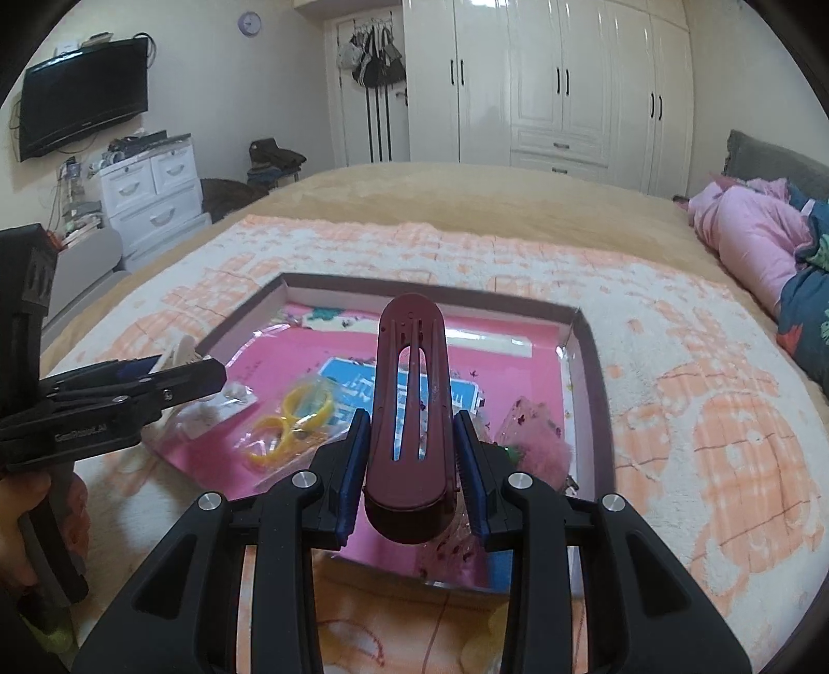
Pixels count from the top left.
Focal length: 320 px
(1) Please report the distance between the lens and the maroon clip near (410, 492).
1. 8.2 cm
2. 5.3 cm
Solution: 1
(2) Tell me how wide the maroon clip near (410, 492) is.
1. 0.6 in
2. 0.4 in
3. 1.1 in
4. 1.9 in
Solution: 3
